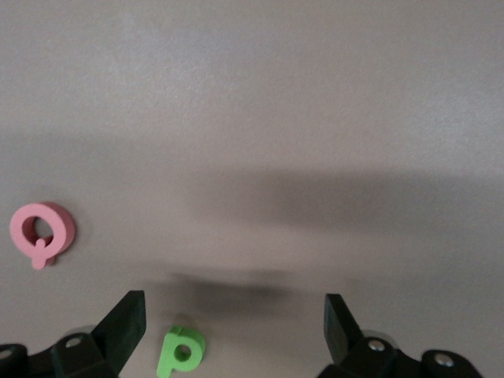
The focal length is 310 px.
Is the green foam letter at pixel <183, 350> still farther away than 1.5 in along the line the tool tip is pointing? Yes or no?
no
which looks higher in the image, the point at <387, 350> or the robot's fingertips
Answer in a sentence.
The robot's fingertips are higher in the image.
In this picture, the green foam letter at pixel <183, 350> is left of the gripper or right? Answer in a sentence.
To center on the green foam letter at pixel <183, 350>, the arm must translate left.
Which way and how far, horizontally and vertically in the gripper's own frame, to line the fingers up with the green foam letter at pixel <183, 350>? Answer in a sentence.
To line the gripper up with the green foam letter at pixel <183, 350> in its own frame, it should move 1.3 in to the left and 1.5 in down.
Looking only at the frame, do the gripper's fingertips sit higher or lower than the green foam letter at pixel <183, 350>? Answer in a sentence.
The gripper's fingertips are higher in the frame.
